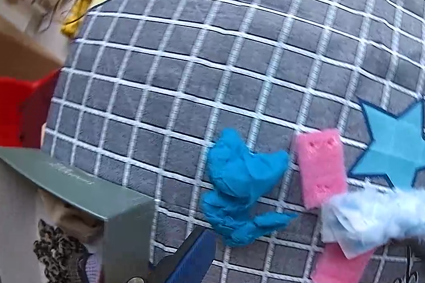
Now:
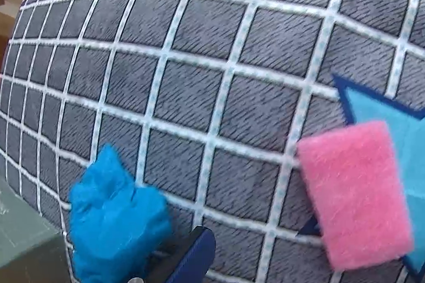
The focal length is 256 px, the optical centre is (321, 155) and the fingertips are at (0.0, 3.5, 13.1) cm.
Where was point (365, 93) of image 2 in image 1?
[372, 106]
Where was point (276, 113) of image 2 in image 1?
[333, 115]
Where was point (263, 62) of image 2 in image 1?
[325, 90]
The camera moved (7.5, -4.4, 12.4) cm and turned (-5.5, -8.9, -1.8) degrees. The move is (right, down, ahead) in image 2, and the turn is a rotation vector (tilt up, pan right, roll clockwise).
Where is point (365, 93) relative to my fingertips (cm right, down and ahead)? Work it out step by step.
In image 1: (372, 106)
Lens distortion: small
With the camera's turn undone = (372, 106) rotated by (5.5, 8.9, 1.8) degrees = (419, 79)
Disparity in x = 419 - 365 = 54 px
Pixels from centre = 419 - 321 = 98 px
Depth = (focal length × move right - pixels from centre × move ahead) / disparity = (256 × 7.5 - 98 × 12.4) / 54 = (1920 - 1215.2) / 54 = 704.8 / 54 = 13.1 cm
Right of the camera ≈ 2.3 cm
Down from the camera ≈ -3.3 cm
From the fingertips = (right, down, depth) - fingertips = (2.3, -3.3, 13.1) - (0.0, 3.5, 13.1) = (2.3, -6.8, 0.0) cm
Between the fingers? no
